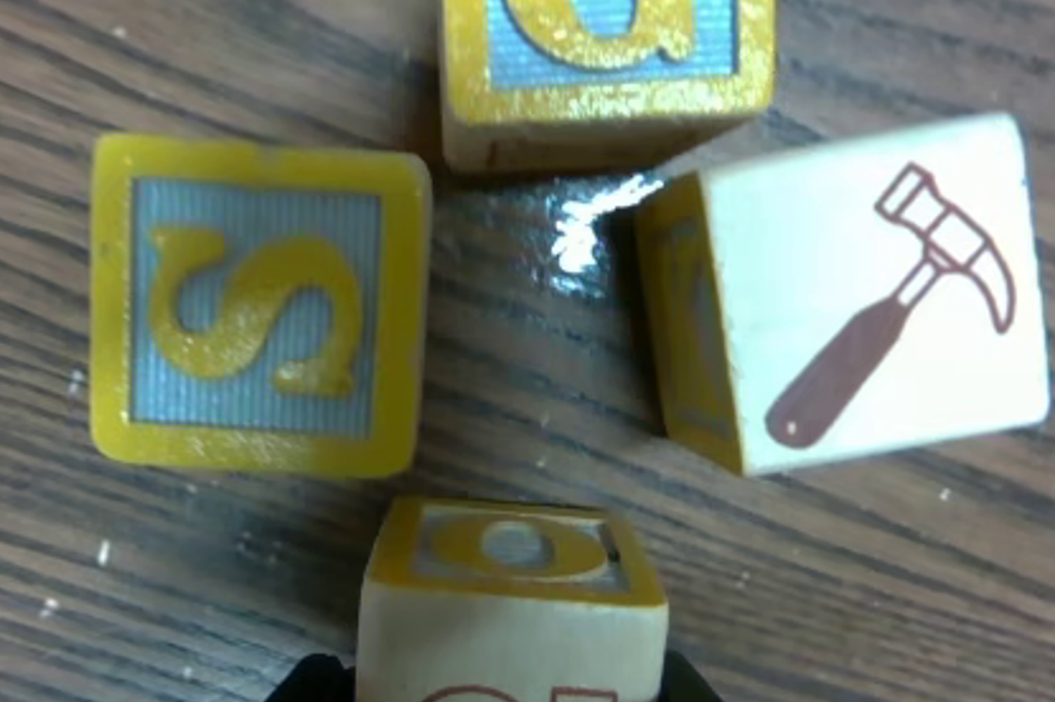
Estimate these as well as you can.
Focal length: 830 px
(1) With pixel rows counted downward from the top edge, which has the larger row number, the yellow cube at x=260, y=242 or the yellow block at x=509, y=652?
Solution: the yellow block
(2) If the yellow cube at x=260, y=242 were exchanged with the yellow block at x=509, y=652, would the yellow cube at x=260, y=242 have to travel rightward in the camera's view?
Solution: yes
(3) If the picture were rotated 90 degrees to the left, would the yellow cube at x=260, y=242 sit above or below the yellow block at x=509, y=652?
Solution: below
